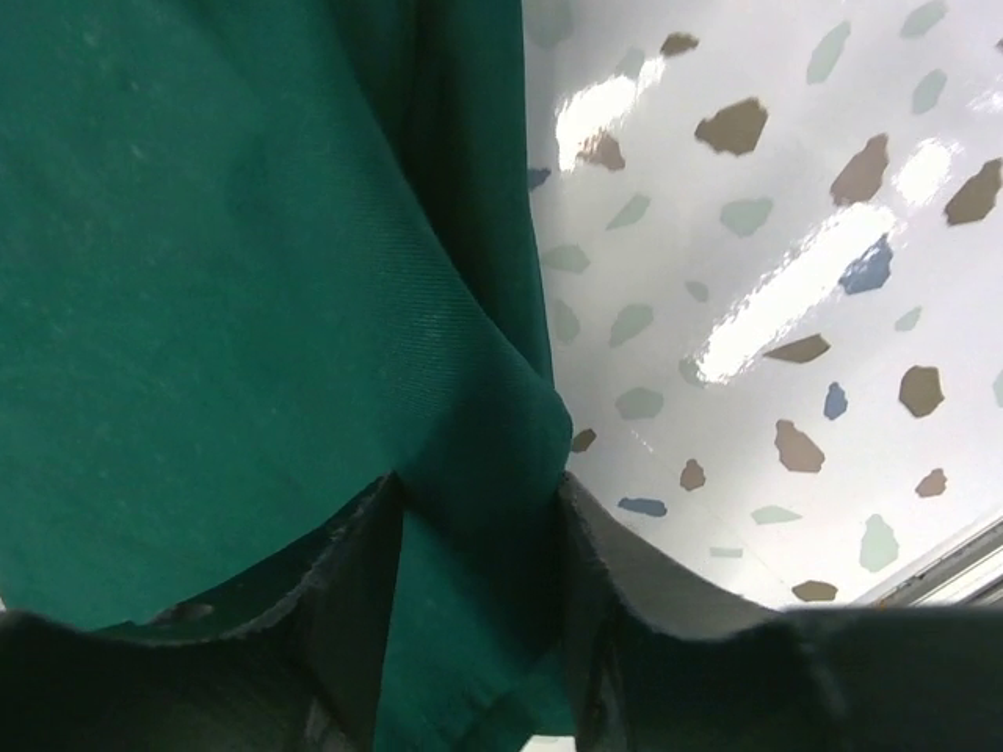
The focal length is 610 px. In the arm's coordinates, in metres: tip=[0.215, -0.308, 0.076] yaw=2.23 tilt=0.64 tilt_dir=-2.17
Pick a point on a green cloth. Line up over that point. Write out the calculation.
Green cloth: pixel (273, 304)
Where the gripper would land: (477, 481)
Gap right in the image: about -0.056 m
Gap up in the image: about 0.041 m
Image right, in the arm's axes = (cos(yaw), sin(yaw)) = (cos(2.23), sin(2.23)) = (-0.612, 0.790)
Image up, in the arm's axes = (-sin(yaw), cos(yaw)) = (-0.790, -0.612)
Move = gap right * image right + gap up * image up = -0.056 * (-0.612, 0.790) + 0.041 * (-0.790, -0.612) = (0.002, -0.069) m
Target = tip + move = (0.215, -0.308) + (0.002, -0.069) = (0.217, -0.377) m
Length of the move = sqrt(0.002^2 + (-0.069)^2) = 0.069 m
Lined up before moving (within 0.02 m)? 0.069 >= 0.02, so no
